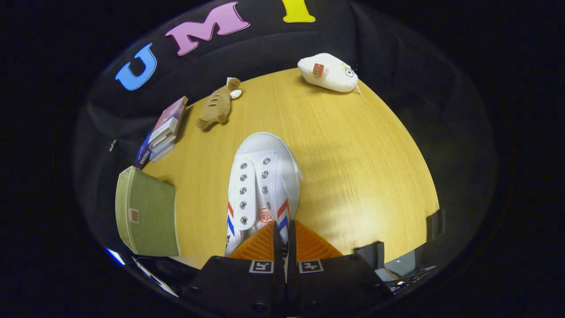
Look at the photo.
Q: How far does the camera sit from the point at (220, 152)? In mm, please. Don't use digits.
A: three hundred seventy millimetres
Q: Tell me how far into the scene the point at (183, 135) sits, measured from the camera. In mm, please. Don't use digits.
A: four hundred seventy-five millimetres
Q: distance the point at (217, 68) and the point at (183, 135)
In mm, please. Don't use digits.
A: three hundred ninety-three millimetres
